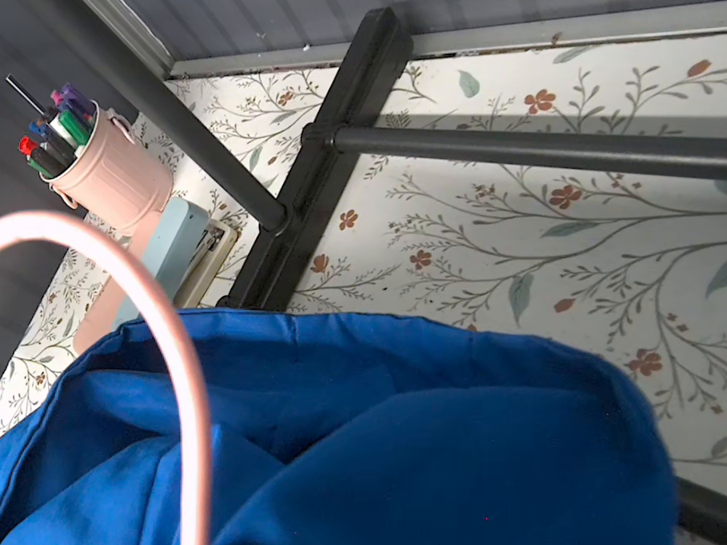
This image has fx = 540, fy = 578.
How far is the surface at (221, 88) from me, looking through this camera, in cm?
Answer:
around 62.1 centimetres
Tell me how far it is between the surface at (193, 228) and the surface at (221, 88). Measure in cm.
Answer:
around 23.2 centimetres
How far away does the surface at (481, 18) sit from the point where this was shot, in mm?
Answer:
around 503 millimetres
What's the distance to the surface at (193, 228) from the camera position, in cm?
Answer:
around 45.8 centimetres
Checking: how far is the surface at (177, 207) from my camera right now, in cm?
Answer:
around 45.5 centimetres
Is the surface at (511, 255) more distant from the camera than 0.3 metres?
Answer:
yes
